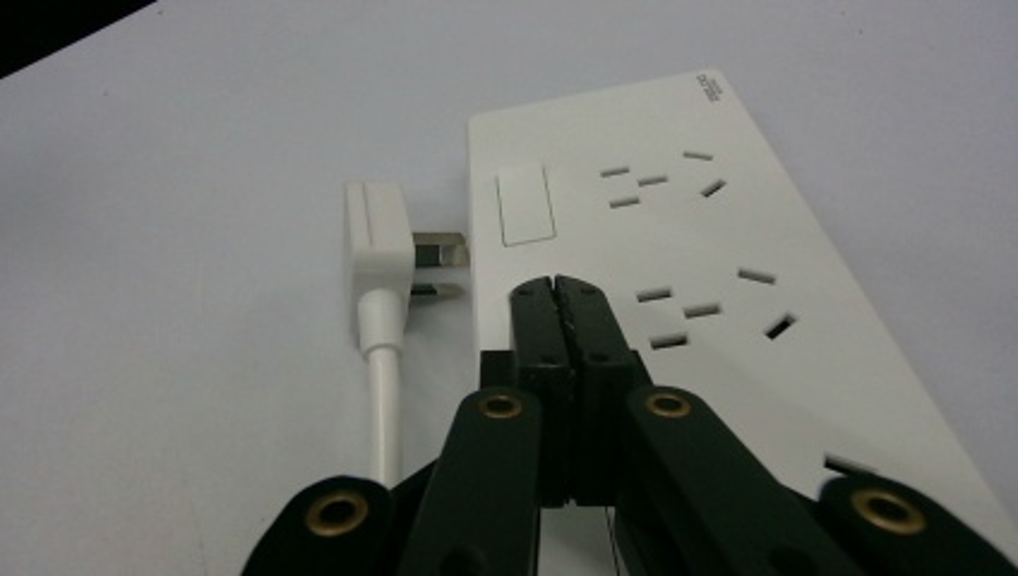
- Could you tell me the width of the rectangular switch @ column 522, row 202?
- 1.3 cm.
- Find the distance between the white plug @ column 375, row 255 and the camera.
- 13.2 cm.
- Compute the norm of the vector from the white plug @ column 375, row 255 to the power strip @ column 673, row 229.
- 7.5 cm.
- The power strip @ column 673, row 229 is how far from the camera?
- 13.0 cm.
